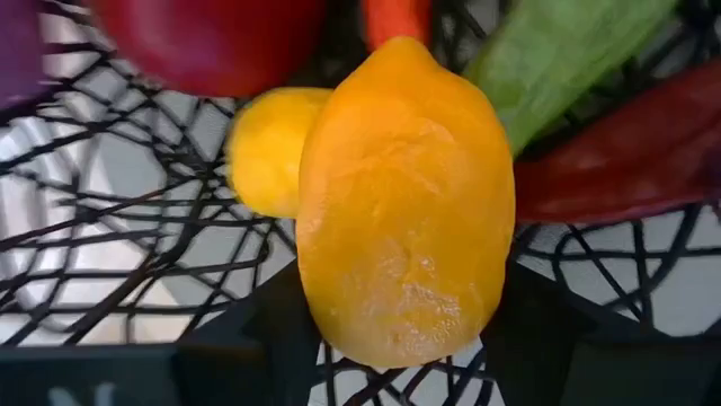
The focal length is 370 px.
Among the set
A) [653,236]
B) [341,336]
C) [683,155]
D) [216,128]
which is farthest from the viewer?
[216,128]

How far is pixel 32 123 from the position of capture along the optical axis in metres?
0.233

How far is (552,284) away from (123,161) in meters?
0.232

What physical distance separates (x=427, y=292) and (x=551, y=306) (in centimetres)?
2.3

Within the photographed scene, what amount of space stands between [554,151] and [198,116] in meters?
0.161

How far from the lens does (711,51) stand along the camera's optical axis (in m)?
0.111

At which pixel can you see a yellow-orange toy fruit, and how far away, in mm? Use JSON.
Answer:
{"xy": [401, 214], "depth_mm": 68}

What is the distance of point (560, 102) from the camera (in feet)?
0.351

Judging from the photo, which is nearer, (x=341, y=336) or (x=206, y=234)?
(x=341, y=336)

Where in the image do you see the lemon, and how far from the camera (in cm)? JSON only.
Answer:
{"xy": [265, 147], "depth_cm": 12.3}

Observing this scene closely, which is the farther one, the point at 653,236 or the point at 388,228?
the point at 653,236

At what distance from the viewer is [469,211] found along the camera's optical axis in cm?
6.9

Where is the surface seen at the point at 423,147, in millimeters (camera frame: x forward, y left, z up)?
(67, -12, 10)

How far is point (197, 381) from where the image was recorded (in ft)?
0.139

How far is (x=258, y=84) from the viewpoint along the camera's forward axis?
0.128 m

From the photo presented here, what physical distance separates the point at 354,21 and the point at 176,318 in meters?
0.196

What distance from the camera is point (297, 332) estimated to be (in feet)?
0.259

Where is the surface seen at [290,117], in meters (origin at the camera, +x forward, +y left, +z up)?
(0.120, 0.023, 0.027)

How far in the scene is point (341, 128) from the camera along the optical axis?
0.229 feet
